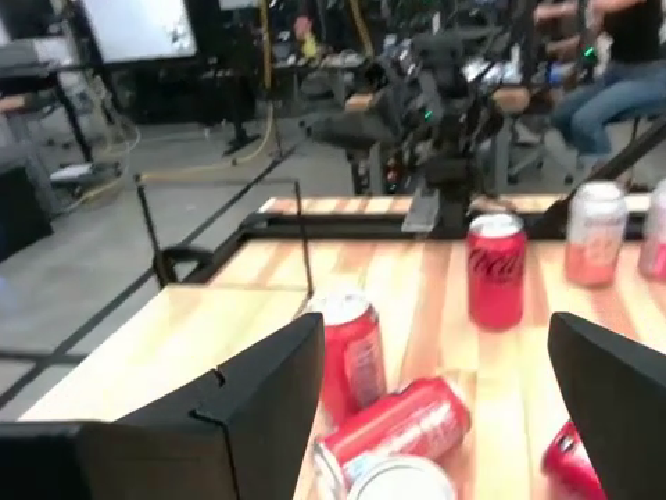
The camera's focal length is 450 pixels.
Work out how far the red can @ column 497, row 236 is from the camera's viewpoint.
The red can @ column 497, row 236 has a depth from the camera of 479 mm.

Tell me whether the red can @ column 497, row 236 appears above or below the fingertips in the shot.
The red can @ column 497, row 236 appears above the fingertips in the shot.

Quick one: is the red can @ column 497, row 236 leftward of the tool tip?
Nope.

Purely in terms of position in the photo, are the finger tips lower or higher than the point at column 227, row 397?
In the photo, the finger tips appear higher than the point at column 227, row 397.

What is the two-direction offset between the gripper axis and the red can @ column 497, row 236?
In the gripper's own frame, pointing the fingers straight at the red can @ column 497, row 236 calls for a shift of 97 mm to the right and 90 mm down.

